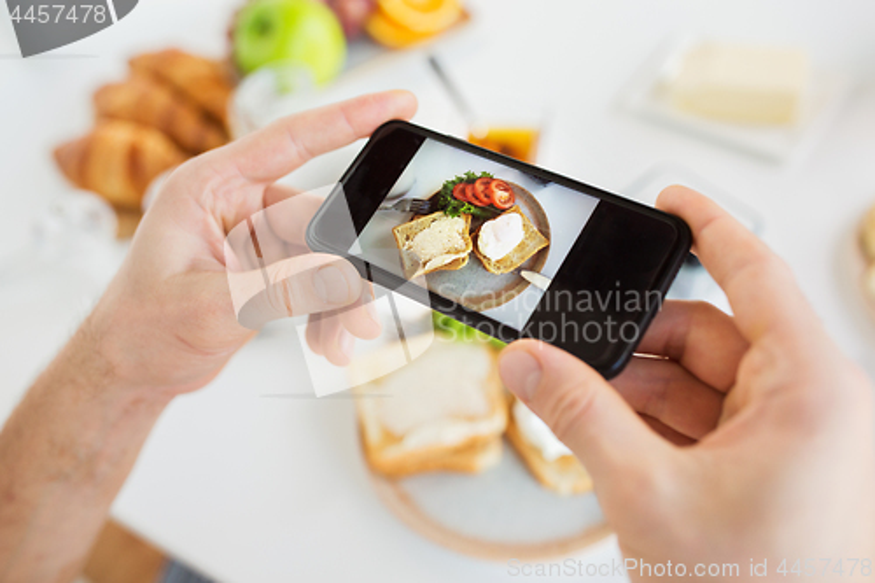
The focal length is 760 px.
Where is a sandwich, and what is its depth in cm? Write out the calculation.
Pixel: (433, 410)
Opposite edges: (359, 422), (504, 398)
Apparent span = √((504 − 359)² + (422 − 398)²) = 147 px
Actual span ≈ 10.5 cm
Depth = focal length × actual span / apparent span = 760 × 10.5 / 147 = 54.3 cm
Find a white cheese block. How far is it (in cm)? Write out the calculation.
Pixel: (742, 83)
Opposite edges: (672, 81), (807, 86)
Apparent span = √((807 − 672)² + (86 − 81)²) = 135 px
Actual span ≈ 11.9 cm
Depth = focal length × actual span / apparent span = 760 × 11.9 / 135 = 67.0 cm
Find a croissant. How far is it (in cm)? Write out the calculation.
Pixel: (160, 112)
Opposite edges: (100, 88), (226, 140)
Apparent span = √((226 − 100)² + (140 − 88)²) = 136 px
Actual span ≈ 12.0 cm
Depth = focal length × actual span / apparent span = 760 × 12.0 / 136 = 67.1 cm
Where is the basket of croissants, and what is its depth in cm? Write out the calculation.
Pixel: (149, 128)
Opposite edges: (81, 188), (223, 62)
Apparent span = √((223 − 81)² + (188 − 62)²) = 190 px
Actual span ≈ 16.6 cm
Depth = focal length × actual span / apparent span = 760 × 16.6 / 190 = 66.4 cm
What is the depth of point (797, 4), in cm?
80.0
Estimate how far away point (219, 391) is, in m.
0.578
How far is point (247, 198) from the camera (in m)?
0.474
